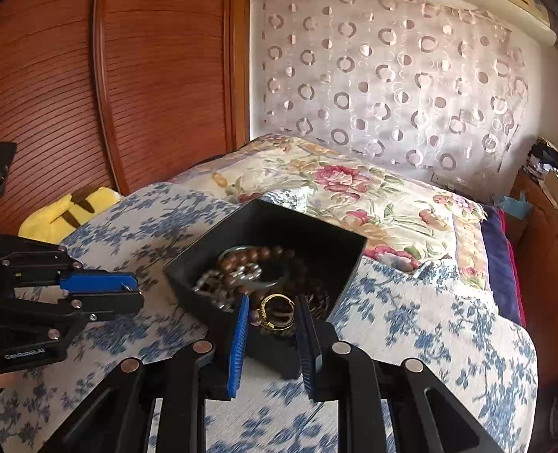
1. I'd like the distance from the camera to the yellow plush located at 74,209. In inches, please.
19.0
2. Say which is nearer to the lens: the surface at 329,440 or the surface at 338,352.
surface at 338,352
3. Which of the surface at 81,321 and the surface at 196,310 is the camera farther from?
surface at 196,310
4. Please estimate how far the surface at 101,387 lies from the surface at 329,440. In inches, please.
6.1
